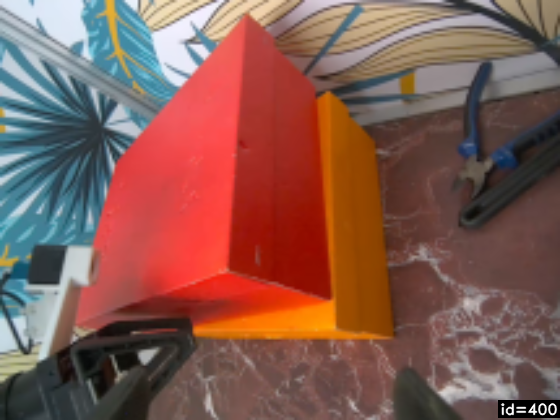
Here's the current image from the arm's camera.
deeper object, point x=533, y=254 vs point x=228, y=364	Point x=228, y=364.
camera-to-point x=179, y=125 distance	328 millimetres.
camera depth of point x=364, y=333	294 millimetres.
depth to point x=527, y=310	269 millimetres.
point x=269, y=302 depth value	266 millimetres.
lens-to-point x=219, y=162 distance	239 millimetres.
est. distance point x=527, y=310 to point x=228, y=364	412 millimetres.
